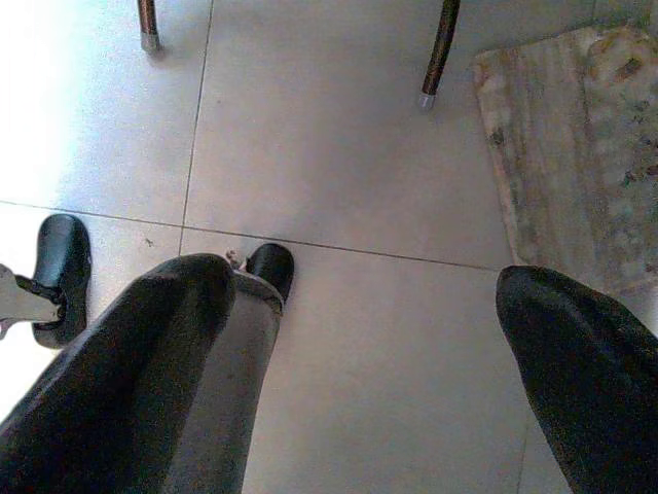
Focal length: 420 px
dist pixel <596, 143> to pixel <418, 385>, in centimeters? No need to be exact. 46 centimeters
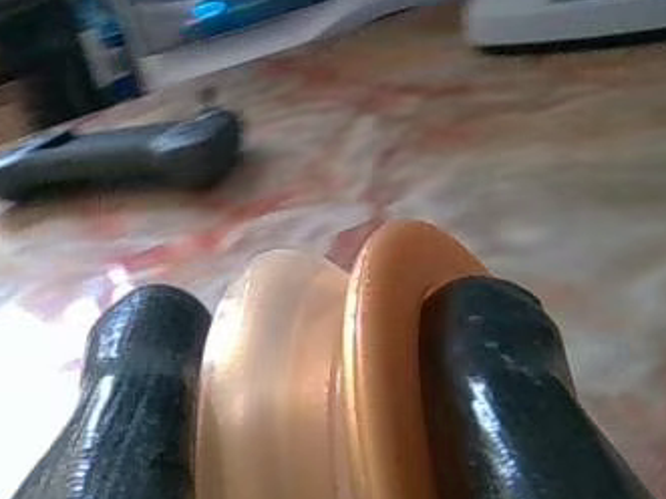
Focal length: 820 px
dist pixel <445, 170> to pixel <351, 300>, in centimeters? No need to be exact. 39 centimeters
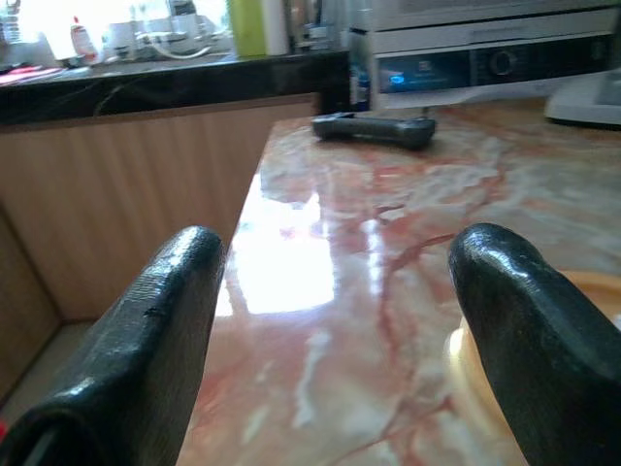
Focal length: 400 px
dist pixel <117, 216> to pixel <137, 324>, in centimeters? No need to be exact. 115 centimeters
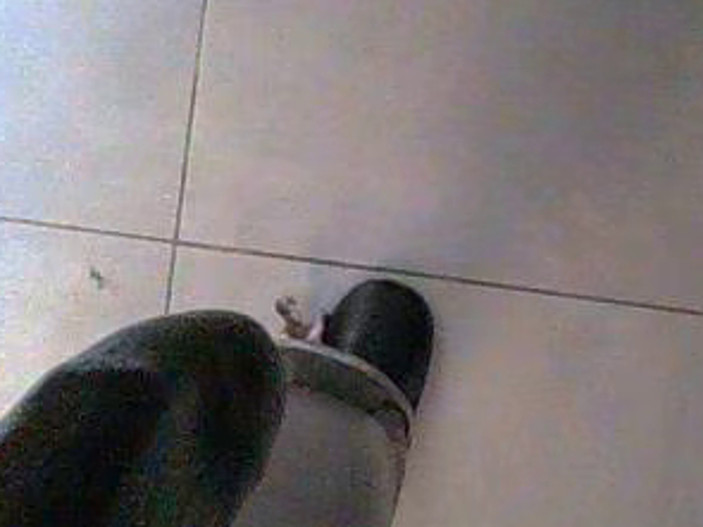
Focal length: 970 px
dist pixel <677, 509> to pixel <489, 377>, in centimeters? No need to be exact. 15 centimeters
